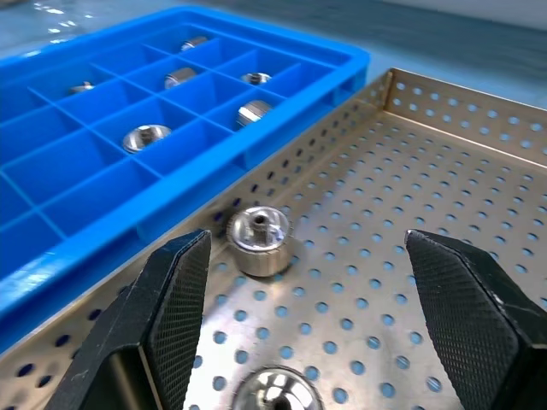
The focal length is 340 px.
Prompt: From where this photo was taken, how far away is the spot at pixel column 134, row 307 in m? Round it. Answer in JSON.
Response: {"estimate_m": 0.06}

Prompt: Which of these two is further from the camera: the spot at pixel column 30, row 192, the spot at pixel column 78, row 79? Answer in JSON.
Response: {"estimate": "spot at pixel column 78, row 79"}

Prompt: how far is it the spot at pixel column 30, row 192 to the spot at pixel column 134, row 307
Give it in m. Round it. Answer in JSON.
Response: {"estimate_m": 0.20}

Prompt: Identify the one closer to the camera: the spot at pixel column 204, row 79 or the spot at pixel column 438, row 239. Answer in JSON.
Response: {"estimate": "spot at pixel column 438, row 239"}

Prompt: In this image, which is closer: the spot at pixel column 362, row 108 or the spot at pixel column 455, row 225? Answer in JSON.
Response: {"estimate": "spot at pixel column 455, row 225"}

Prompt: If you stretched a string from the spot at pixel column 438, row 239 straight to the spot at pixel column 455, row 225, how long would it be in m? Round it. Answer in JSON.
Response: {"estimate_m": 0.15}

